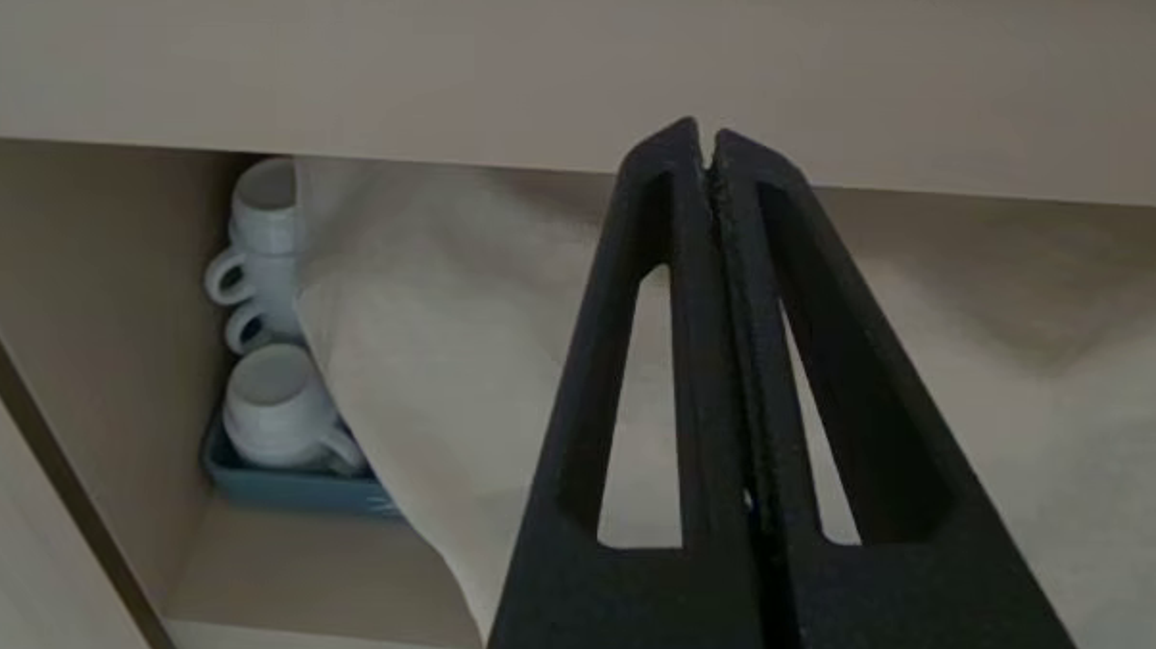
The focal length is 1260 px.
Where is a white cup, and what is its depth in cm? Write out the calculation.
Location: (285, 425)
Endpoints: (248, 356), (307, 468)
Span in the image = √((307 − 248)² + (468 − 356)²) = 127 px
Real span ≈ 7.8 cm
Depth = focal length × real span ÷ span in the image = 1260 × 7.8 ÷ 127 = 77.4 cm
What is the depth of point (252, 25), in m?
0.413
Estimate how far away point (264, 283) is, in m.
0.772
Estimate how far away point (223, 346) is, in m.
0.810
